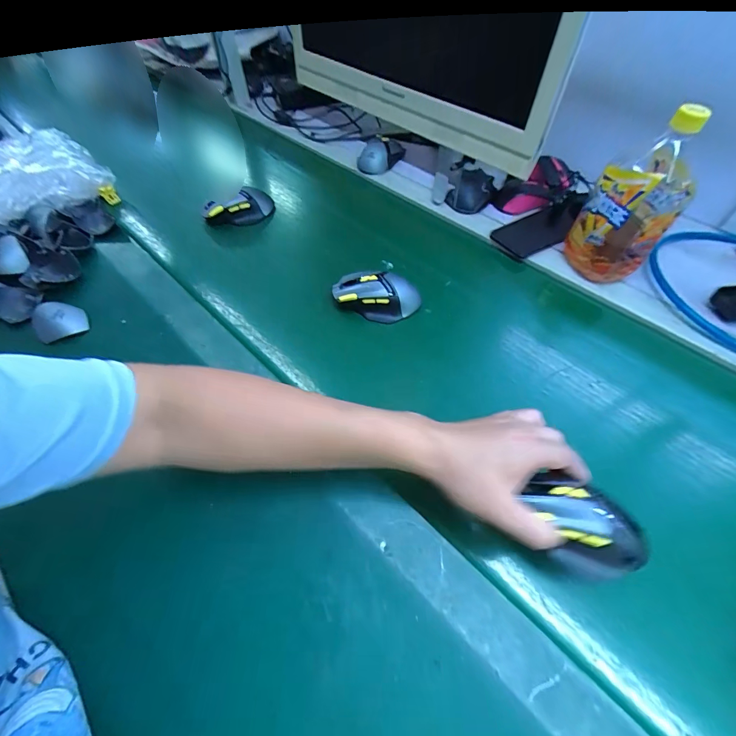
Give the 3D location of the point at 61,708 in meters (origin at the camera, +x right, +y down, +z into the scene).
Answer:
(-0.207, 0.230, 0.244)

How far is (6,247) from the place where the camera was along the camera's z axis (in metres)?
0.521

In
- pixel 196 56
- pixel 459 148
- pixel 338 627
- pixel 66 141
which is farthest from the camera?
pixel 196 56

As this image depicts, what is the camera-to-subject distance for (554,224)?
635 millimetres

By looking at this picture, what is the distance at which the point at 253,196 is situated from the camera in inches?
25.73

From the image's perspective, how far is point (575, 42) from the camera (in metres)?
0.437

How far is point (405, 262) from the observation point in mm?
554

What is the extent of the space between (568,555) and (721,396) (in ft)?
1.299

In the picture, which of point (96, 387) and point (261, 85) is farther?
point (261, 85)

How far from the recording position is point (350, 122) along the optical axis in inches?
34.39

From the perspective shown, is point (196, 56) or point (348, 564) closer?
point (348, 564)

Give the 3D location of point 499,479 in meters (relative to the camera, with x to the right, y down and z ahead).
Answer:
(0.101, 0.085, 0.276)

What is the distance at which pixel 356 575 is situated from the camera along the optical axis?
1.037 feet

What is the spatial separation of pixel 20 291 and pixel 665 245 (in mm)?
944

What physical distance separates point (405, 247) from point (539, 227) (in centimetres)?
25.4

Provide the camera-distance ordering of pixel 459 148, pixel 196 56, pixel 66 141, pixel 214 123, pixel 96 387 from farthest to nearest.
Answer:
pixel 214 123 → pixel 196 56 → pixel 66 141 → pixel 459 148 → pixel 96 387

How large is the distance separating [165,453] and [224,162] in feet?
5.604

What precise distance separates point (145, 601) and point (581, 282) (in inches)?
24.50

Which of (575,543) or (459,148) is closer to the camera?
(575,543)

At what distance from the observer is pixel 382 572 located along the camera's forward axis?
317mm

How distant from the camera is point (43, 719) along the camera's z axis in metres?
0.232

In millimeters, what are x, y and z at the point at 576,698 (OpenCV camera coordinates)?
(154, 244, 266)

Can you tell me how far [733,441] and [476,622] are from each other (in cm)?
48.1
